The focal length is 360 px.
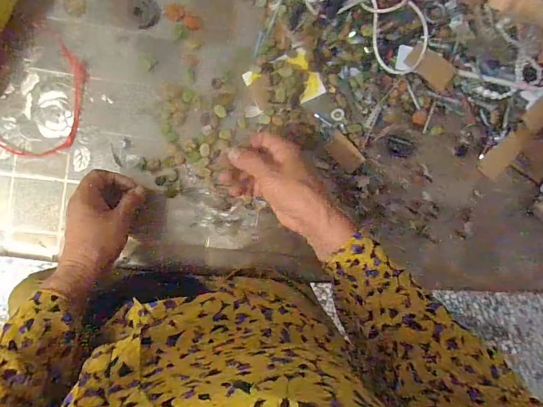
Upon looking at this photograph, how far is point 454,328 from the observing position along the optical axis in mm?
313

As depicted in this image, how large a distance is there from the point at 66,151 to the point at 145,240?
0.135m

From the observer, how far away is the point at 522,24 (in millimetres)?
451

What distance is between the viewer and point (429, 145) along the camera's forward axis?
1.580 feet

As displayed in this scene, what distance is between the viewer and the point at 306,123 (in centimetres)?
45.2

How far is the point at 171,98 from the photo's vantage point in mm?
416

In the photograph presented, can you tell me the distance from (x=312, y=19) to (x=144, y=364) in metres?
0.392

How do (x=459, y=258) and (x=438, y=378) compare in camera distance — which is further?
(x=459, y=258)

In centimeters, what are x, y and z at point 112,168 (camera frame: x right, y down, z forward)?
(-18.6, -4.2, 41.3)

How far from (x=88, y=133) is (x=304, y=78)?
0.265 meters

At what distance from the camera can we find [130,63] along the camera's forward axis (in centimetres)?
41.0

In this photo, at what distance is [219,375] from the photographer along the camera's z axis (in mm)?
226

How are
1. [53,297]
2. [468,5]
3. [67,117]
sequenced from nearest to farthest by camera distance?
1. [53,297]
2. [67,117]
3. [468,5]

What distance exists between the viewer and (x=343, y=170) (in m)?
0.456

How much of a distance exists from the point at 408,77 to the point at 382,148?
9.1cm

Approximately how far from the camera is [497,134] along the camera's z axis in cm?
49.0

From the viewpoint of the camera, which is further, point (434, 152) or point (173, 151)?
point (434, 152)

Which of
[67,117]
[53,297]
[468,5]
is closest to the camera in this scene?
[53,297]

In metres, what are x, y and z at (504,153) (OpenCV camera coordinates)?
(0.305, -0.067, 0.498)

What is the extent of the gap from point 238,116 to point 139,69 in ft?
0.416

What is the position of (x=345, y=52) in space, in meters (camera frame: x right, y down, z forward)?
(0.089, -0.182, 0.440)

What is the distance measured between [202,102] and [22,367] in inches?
12.09

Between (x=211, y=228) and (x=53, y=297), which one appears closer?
(x=53, y=297)
